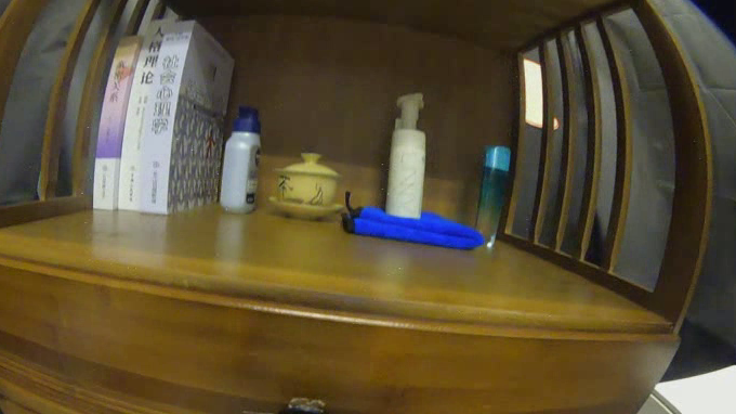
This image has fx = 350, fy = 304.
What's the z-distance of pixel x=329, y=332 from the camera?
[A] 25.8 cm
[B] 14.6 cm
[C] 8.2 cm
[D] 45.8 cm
B
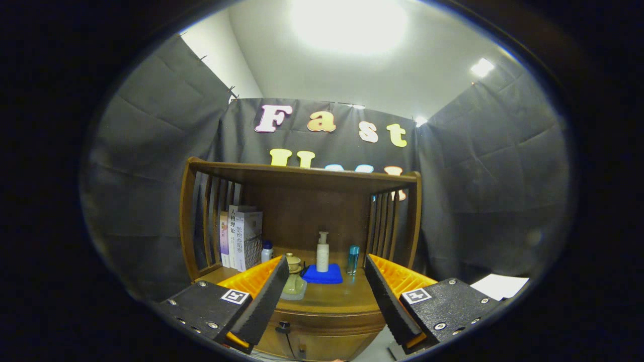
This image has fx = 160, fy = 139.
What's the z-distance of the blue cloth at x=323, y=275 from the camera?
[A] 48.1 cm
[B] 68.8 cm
A
